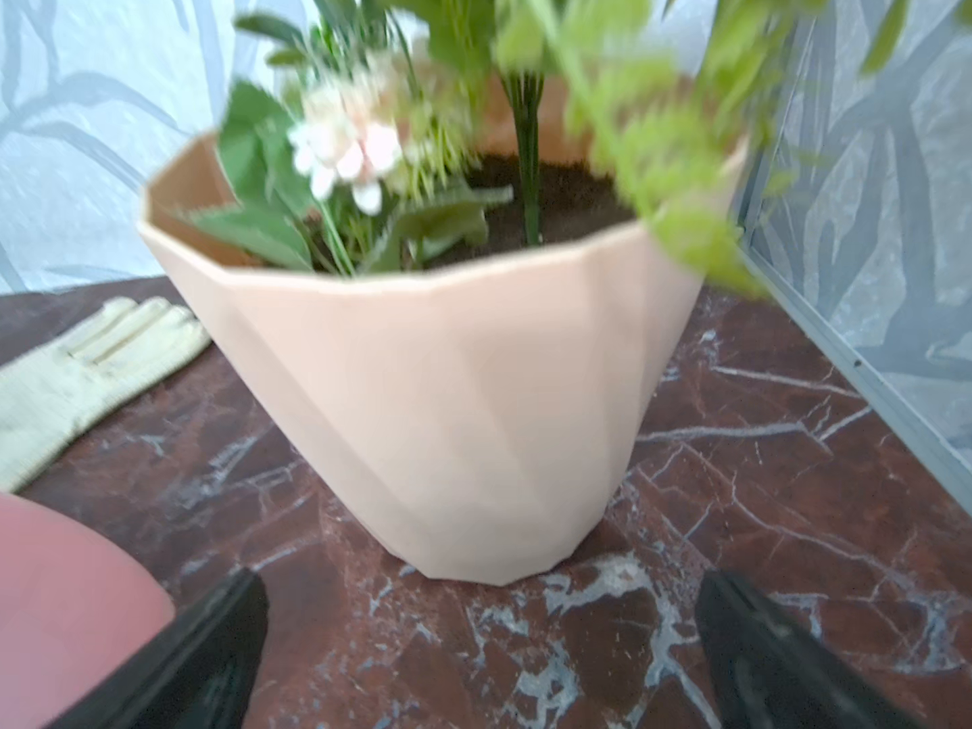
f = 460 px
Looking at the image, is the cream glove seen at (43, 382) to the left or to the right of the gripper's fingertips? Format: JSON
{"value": "left"}
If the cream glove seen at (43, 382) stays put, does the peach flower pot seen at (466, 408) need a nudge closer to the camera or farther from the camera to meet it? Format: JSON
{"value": "farther"}
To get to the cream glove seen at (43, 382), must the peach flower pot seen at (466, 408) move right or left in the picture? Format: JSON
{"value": "left"}
